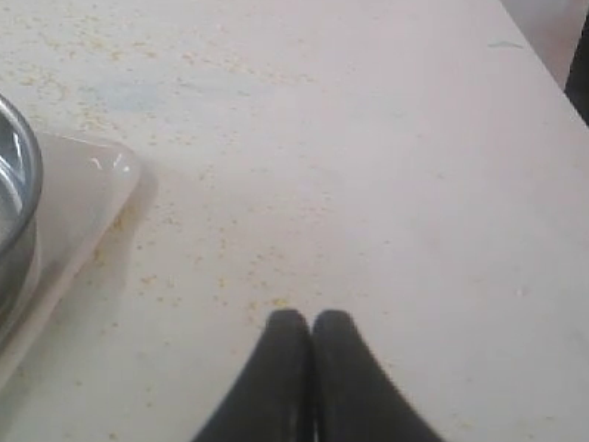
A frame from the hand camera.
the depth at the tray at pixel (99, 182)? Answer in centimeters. About 39.0 cm.
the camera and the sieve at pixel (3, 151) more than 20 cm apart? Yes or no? Yes.
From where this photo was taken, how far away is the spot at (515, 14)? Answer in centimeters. About 80.3 cm.
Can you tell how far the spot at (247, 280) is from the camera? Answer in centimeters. About 34.9 cm.
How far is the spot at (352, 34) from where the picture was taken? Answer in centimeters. About 57.9 cm.
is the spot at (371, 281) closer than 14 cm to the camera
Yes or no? No.
